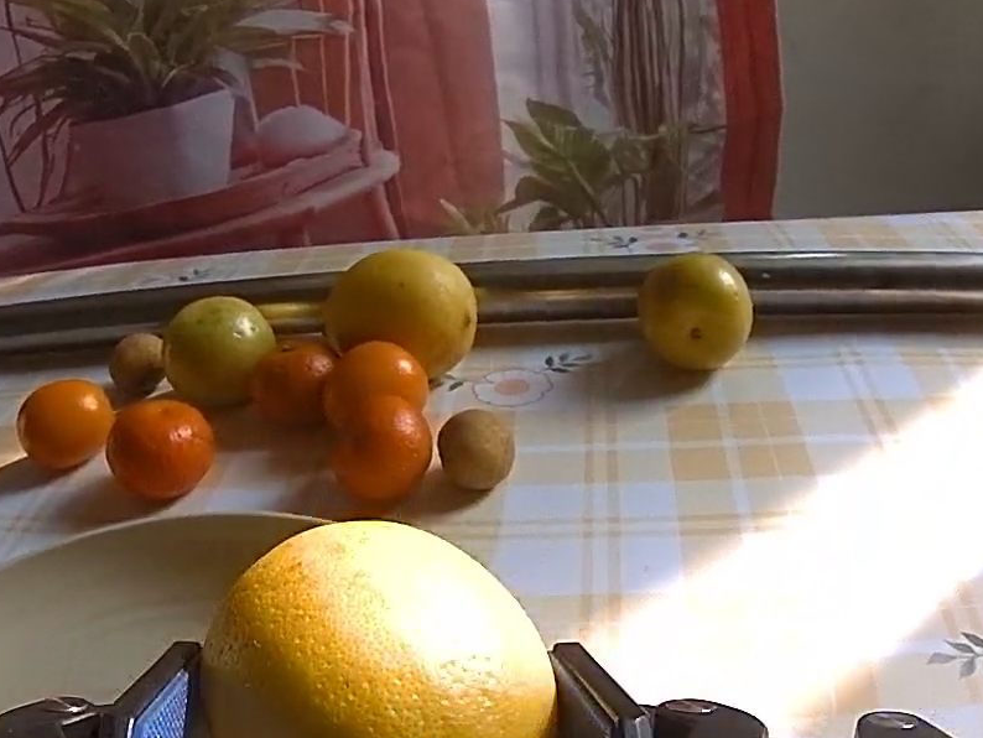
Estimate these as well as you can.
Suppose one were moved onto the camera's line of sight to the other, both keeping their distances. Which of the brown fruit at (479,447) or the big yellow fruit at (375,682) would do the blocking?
the big yellow fruit
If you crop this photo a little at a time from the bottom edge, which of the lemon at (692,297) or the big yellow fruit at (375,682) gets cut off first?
the big yellow fruit
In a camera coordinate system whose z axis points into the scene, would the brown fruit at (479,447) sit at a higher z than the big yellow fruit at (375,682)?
yes
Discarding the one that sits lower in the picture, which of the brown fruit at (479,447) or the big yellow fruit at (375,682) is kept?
the brown fruit
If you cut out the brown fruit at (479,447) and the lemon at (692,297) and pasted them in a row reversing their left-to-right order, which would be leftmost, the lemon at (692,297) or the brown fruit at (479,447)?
the lemon
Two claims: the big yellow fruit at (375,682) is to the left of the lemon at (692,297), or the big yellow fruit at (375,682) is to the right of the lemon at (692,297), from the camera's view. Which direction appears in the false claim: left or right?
right
